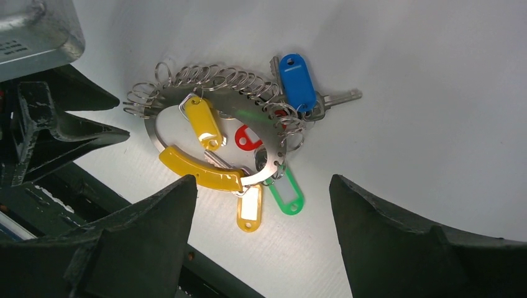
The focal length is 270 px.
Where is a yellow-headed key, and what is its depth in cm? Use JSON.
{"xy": [205, 125], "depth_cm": 22.5}
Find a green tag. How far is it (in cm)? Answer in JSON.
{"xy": [287, 195], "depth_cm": 23.3}
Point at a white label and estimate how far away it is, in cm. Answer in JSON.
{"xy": [248, 211], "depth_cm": 23.9}
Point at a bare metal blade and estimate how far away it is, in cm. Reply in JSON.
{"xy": [342, 97], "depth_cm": 22.2}
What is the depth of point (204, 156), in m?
0.240
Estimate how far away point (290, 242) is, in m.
0.238
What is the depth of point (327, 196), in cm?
23.1
